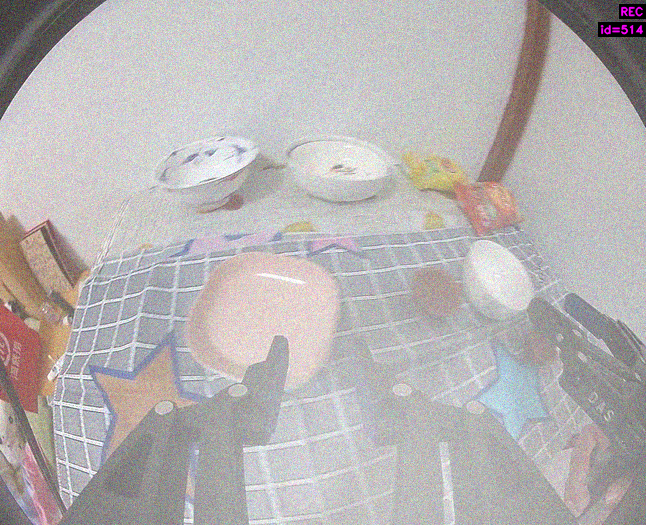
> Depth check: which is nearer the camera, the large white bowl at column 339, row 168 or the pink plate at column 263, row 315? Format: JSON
{"answer": "pink plate"}
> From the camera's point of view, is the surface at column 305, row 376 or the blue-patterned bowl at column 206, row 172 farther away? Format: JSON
{"answer": "blue-patterned bowl at column 206, row 172"}
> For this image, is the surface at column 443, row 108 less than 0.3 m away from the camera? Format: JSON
{"answer": false}
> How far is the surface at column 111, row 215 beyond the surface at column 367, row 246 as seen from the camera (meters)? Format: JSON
{"answer_m": 0.074}
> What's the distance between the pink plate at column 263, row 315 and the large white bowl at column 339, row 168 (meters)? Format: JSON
{"answer_m": 0.353}
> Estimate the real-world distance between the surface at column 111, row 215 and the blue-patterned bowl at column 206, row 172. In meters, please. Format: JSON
{"answer_m": 0.285}
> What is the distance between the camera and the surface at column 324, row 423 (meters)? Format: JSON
{"answer_m": 0.209}
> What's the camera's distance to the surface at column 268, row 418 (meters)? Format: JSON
{"answer_m": 0.071}
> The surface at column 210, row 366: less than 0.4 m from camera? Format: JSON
{"answer": true}
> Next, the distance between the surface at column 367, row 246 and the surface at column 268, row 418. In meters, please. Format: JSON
{"answer_m": 0.307}
